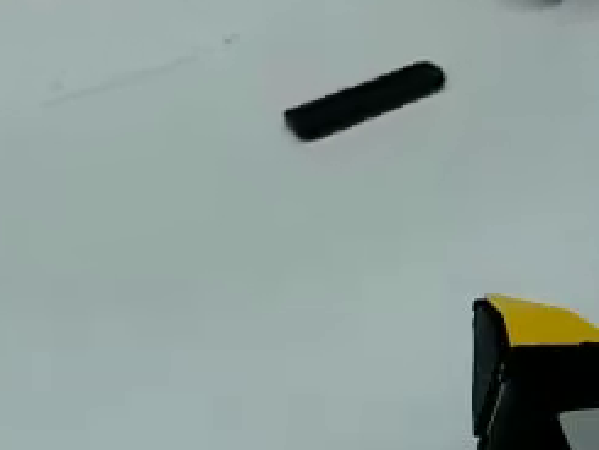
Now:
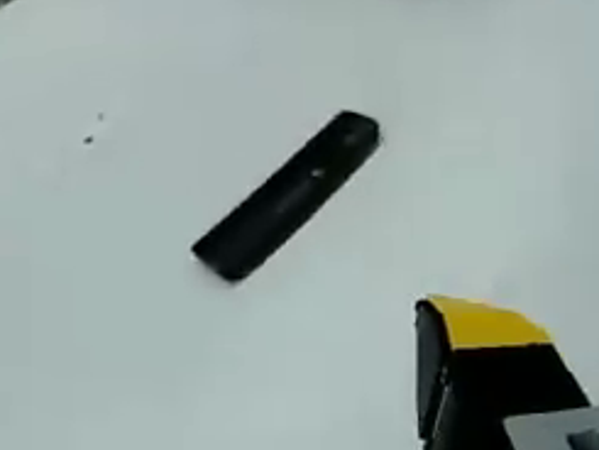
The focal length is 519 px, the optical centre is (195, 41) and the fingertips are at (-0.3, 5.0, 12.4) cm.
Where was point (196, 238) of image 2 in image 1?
[289, 107]
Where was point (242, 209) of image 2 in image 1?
[329, 98]
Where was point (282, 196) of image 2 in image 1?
[361, 96]
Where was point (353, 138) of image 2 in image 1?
[424, 78]
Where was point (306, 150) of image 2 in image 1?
[388, 76]
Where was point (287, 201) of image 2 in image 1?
[364, 100]
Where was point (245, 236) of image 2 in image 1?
[327, 112]
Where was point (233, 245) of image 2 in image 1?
[316, 115]
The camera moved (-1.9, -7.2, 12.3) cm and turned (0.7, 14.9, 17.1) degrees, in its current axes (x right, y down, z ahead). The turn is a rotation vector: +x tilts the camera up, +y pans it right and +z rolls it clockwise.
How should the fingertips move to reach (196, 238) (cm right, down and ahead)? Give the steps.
Match in image 1: (289, 107)
Lens distortion: small
Without the rotation = (289, 107) rotated by (-0.7, -14.9, -17.1) degrees = (171, 102)
Shift in y = 102 − 238 = -136 px
Pixels from centre = 102 − 41 = 61 px
Depth = (focal length × move down − pixels from centre × move ahead) ÷ shift = (519 × (-7.2) − 61 × 12.3) ÷ (-136) = (-3736.8 − 750.3) ÷ (-136) = -4487.1 ÷ (-136) = 33.0 cm
Right of the camera ≈ 0.1 cm
Down from the camera ≈ 13.2 cm
From the fingertips = (right, down, depth) − fingertips = (0.1, 13.2, 33.0) − (-0.3, 5.0, 12.4) = (0.4, 8.2, 20.6) cm
Between the fingers? no
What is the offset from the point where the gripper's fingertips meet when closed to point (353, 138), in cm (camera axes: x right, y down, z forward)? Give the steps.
Match in image 1: (424, 78)
Lens distortion: too large to triangulate
Estimated depth ≈ 33.6 cm
Right of the camera ≈ 10.7 cm
Down from the camera ≈ 6.5 cm
From the fingertips = (right, down, depth) − fingertips = (10.7, 6.5, 33.6) − (-0.3, 5.0, 12.4) = (11.0, 1.5, 21.2) cm
Between the fingers? no
